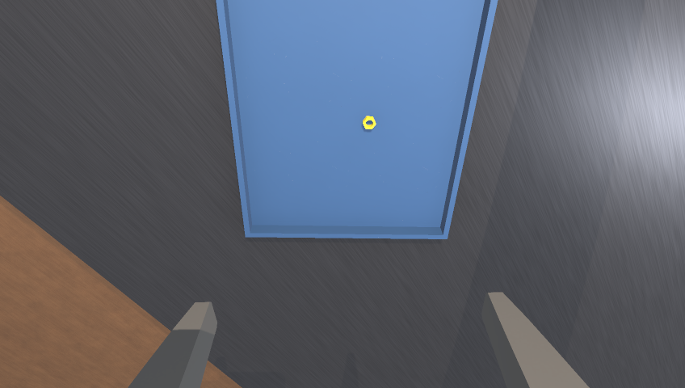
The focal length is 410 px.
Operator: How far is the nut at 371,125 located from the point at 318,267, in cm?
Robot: 17.2 cm.
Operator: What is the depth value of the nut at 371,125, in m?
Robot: 0.350 m.
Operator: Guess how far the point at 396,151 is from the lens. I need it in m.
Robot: 0.367 m.
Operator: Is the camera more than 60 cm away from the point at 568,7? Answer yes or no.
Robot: No.
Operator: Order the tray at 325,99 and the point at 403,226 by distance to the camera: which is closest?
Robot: The tray at 325,99.
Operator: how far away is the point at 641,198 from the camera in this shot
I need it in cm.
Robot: 40.3 cm.
